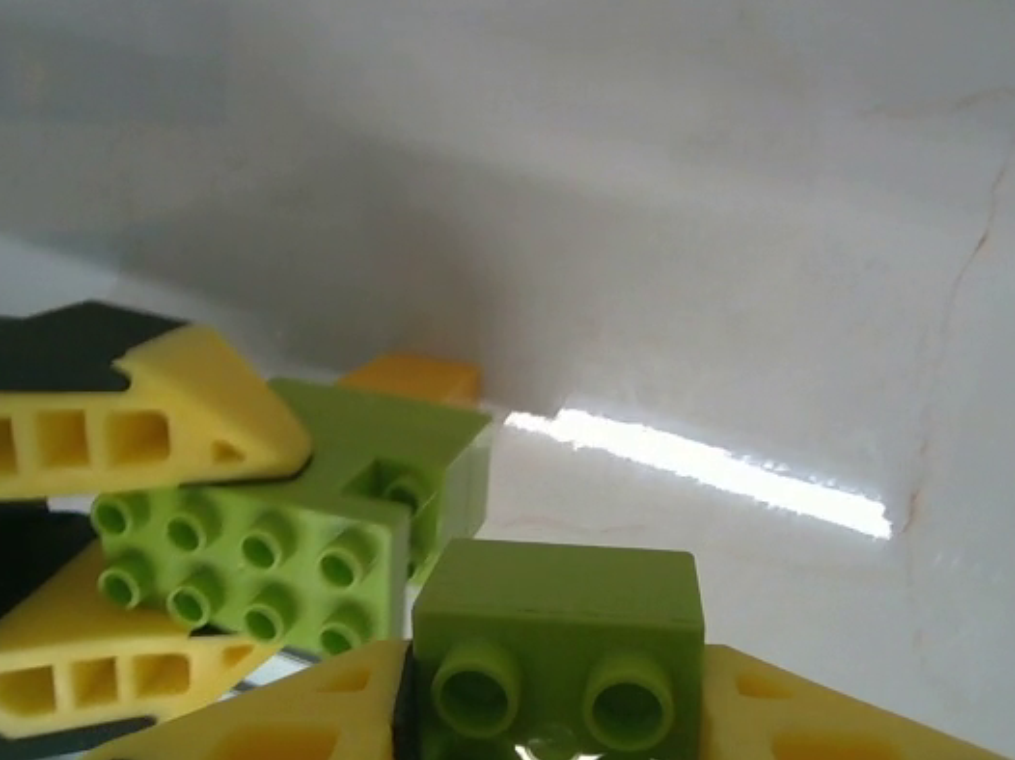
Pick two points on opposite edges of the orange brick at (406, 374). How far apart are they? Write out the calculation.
Physical size ≈ 3.7 cm
Opposite edges: (359, 368), (482, 385)
Size in the image = sqrt((482 - 359)^2 + (385 - 368)^2) = 124 px
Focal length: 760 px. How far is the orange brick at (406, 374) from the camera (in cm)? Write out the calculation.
Distance = focal length * physical size / size in the image = 760 * 3.7 / 124 = 22.7 cm
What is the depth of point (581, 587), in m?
0.086
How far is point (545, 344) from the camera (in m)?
0.229
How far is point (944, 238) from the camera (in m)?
0.191
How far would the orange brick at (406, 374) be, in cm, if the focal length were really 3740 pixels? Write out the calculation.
Distance = focal length * physical size / size in the image = 3740 * 3.7 / 124 = 111.6 cm
